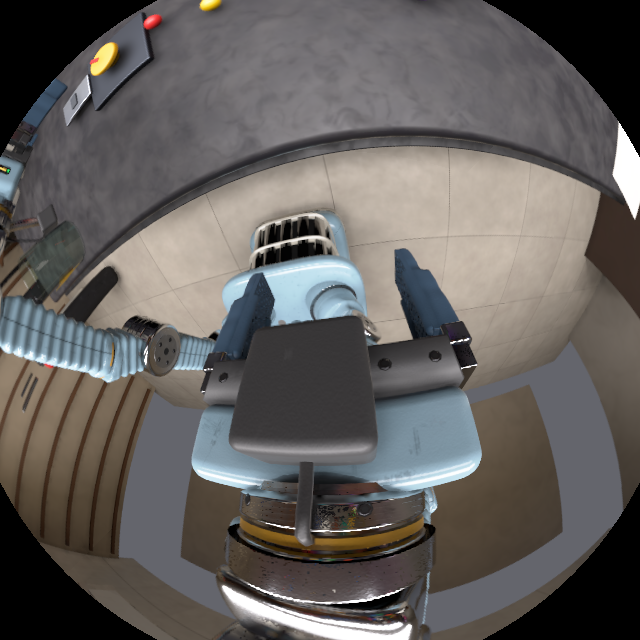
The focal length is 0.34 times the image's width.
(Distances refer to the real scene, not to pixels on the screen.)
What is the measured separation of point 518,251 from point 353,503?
1695mm

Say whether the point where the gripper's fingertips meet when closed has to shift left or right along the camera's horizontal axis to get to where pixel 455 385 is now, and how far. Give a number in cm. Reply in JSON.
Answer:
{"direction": "right", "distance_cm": 3.7}

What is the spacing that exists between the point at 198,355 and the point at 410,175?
1.082 metres

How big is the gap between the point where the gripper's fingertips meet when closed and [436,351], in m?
0.104

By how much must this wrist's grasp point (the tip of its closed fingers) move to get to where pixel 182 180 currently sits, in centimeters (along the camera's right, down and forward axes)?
(-19.6, -15.9, 5.6)

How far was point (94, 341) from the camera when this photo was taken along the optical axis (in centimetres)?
16.8

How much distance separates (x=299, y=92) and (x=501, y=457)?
4.060 m

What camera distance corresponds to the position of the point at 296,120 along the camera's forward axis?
0.558 ft

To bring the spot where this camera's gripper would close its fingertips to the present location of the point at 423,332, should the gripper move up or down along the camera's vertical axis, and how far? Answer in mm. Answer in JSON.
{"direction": "down", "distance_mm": 39}

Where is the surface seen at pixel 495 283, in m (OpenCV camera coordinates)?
(1.248, -0.260, 1.168)

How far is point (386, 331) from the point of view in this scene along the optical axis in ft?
5.050

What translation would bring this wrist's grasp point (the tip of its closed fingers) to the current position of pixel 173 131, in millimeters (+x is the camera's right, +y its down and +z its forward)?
(-198, -212, 2)

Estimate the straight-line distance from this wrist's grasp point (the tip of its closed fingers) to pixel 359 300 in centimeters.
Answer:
56.7

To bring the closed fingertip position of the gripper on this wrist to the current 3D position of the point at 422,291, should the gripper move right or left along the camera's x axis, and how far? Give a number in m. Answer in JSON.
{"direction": "right", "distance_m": 0.045}

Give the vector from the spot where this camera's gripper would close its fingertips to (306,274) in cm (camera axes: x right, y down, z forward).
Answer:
(-4.8, -10.5, 48.7)

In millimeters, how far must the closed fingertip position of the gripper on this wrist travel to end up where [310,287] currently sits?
523

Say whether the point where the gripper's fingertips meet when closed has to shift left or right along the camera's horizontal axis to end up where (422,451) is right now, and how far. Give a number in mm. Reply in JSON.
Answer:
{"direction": "right", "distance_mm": 19}

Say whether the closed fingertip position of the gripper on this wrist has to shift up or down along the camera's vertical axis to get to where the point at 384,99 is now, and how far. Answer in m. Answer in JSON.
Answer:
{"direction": "up", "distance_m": 0.216}

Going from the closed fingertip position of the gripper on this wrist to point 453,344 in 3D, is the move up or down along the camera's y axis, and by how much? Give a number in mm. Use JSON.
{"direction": "down", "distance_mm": 43}

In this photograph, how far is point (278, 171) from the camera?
80.6cm
